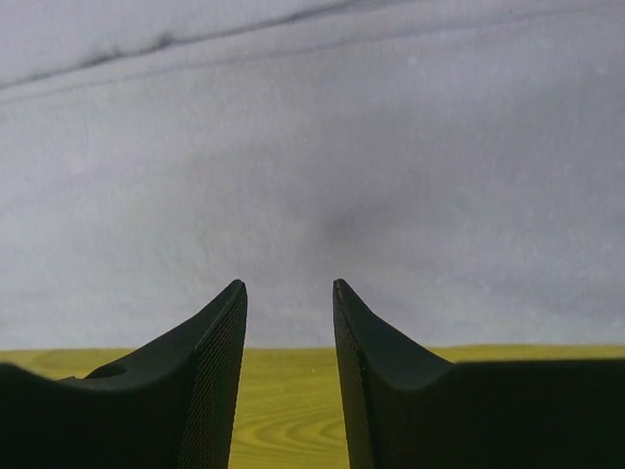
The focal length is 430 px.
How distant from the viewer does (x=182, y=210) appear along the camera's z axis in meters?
0.192

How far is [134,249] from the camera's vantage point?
8.08 inches

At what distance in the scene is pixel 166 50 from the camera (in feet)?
0.541

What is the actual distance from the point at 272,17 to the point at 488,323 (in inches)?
5.93

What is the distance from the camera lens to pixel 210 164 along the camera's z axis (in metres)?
0.181

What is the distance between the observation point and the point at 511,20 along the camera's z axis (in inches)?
5.54

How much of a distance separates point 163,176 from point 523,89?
5.76 inches

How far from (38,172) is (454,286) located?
197 millimetres

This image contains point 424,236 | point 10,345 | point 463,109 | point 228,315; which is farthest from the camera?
point 10,345

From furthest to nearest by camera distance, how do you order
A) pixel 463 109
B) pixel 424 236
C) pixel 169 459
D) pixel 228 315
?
pixel 424 236 > pixel 463 109 > pixel 228 315 > pixel 169 459

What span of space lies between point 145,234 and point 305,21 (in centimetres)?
11.9

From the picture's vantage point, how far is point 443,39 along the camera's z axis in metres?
0.147

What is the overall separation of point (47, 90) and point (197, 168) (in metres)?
0.074

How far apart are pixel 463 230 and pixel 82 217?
17.5 centimetres

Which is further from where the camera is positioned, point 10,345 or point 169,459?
point 10,345

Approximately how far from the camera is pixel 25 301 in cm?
23.0

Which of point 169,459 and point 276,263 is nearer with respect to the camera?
point 169,459

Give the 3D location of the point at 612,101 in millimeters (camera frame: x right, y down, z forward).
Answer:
(102, -45, 145)

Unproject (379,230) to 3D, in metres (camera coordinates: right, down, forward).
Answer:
(0.028, -0.002, 0.179)

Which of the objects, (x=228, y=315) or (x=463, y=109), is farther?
(x=463, y=109)

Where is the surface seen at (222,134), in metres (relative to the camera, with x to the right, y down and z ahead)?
(-0.037, -0.041, 0.175)

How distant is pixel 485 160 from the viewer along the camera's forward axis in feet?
0.525

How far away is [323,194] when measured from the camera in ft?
0.580
